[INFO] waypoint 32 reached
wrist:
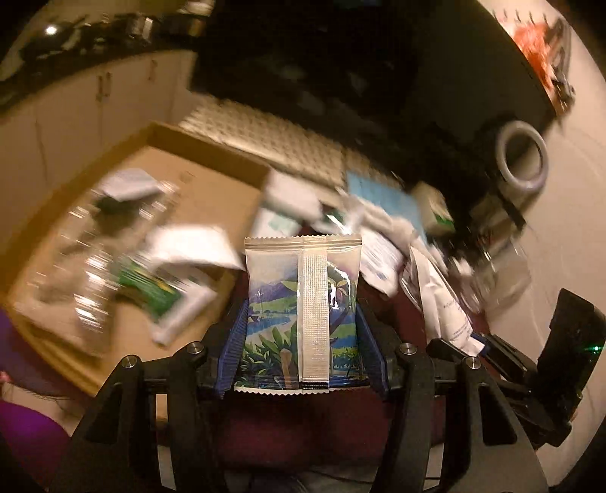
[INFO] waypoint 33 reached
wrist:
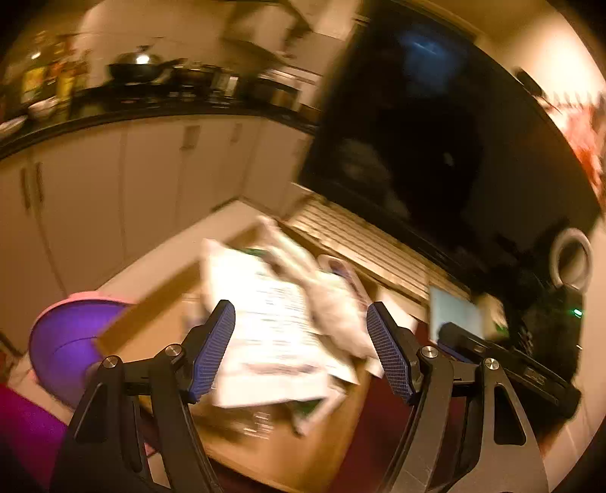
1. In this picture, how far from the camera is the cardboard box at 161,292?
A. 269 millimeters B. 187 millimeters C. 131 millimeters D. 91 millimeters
B
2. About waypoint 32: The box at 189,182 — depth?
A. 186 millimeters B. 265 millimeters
B
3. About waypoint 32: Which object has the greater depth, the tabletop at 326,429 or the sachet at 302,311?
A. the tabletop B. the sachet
A
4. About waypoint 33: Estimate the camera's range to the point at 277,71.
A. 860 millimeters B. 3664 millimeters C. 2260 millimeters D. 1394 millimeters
D
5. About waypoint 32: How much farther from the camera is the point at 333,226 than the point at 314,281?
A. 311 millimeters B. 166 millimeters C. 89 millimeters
B
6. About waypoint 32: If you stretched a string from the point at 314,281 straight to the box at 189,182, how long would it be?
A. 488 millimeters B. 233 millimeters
B
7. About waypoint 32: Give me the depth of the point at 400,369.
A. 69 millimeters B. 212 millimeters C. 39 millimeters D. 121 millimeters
A
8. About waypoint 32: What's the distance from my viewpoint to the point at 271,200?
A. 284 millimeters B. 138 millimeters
A
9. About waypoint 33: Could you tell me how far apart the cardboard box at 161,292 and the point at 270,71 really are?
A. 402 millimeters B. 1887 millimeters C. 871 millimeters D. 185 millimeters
B
